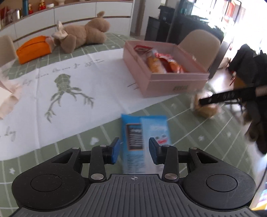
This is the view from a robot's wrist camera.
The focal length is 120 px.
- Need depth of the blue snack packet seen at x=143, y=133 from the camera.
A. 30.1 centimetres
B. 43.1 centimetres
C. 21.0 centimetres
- C
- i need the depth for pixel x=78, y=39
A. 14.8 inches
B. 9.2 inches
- A
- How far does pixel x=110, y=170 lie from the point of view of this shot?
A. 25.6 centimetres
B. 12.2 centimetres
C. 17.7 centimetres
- C
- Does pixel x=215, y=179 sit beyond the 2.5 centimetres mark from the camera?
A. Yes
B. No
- A
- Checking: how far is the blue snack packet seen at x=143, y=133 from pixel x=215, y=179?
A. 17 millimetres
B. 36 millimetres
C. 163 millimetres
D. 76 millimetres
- C
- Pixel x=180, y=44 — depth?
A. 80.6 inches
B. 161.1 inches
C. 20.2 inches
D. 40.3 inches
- D
